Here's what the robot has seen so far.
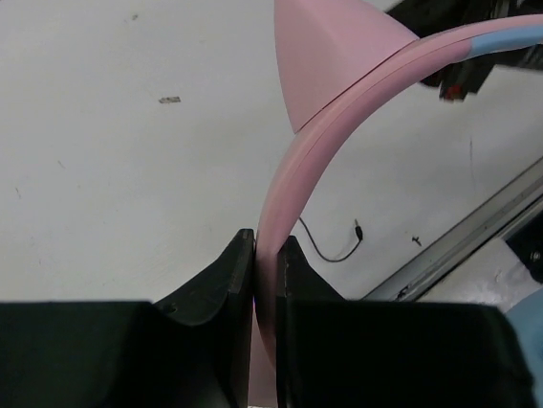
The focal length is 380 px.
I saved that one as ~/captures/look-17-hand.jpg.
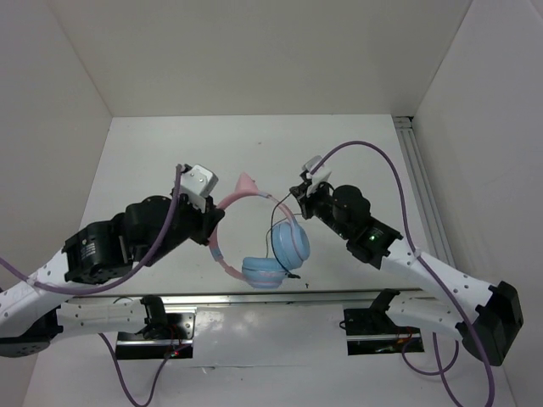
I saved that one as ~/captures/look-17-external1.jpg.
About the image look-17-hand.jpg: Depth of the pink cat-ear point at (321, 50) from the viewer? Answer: 11.6 centimetres
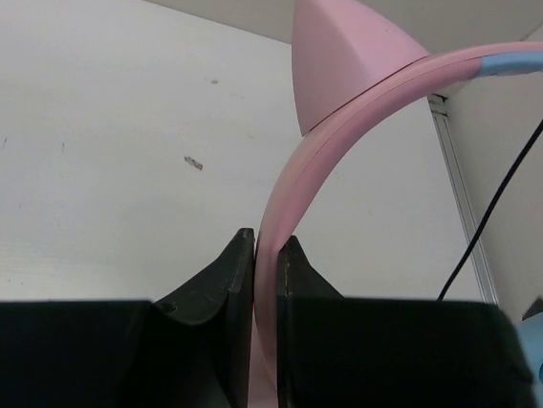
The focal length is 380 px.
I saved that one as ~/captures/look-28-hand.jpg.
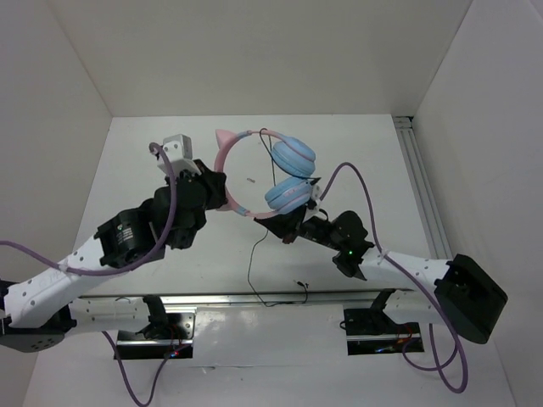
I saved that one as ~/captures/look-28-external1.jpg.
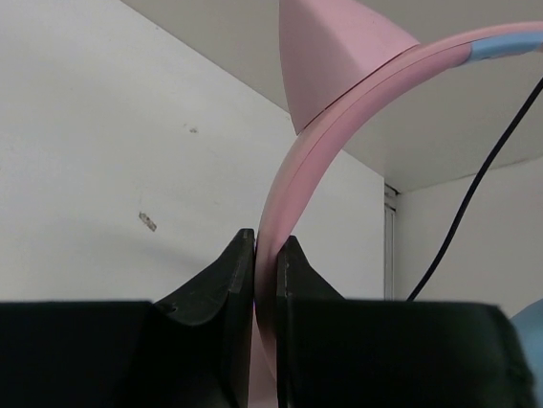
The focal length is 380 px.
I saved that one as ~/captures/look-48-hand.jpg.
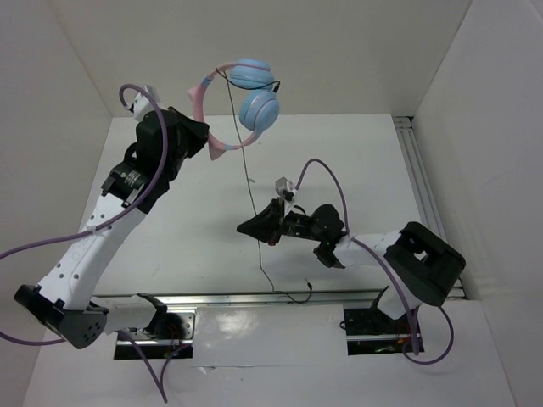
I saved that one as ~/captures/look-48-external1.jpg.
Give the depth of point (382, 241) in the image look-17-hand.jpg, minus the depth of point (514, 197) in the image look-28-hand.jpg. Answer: -26.5 centimetres
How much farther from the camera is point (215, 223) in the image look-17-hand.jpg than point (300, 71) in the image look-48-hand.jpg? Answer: 37.6 centimetres
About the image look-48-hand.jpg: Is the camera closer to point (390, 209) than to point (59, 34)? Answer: No
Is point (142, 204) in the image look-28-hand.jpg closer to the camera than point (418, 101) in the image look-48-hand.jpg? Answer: Yes
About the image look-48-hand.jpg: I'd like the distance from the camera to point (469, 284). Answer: 79.2 centimetres
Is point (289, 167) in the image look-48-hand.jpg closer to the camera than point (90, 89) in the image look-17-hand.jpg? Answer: Yes
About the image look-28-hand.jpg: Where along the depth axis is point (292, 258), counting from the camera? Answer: 11.3 centimetres
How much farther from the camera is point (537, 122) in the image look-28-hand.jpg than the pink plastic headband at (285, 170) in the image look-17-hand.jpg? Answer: 61.2 centimetres
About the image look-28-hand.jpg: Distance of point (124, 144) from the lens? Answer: 54.1 centimetres
